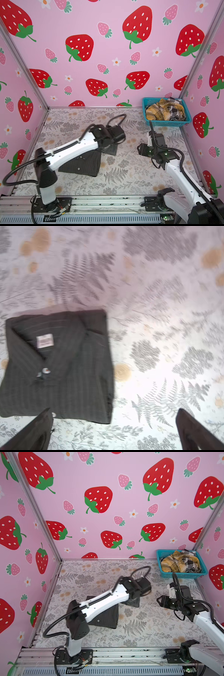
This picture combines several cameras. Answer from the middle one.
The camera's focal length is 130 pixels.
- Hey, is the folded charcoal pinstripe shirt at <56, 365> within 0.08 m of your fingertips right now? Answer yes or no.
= No
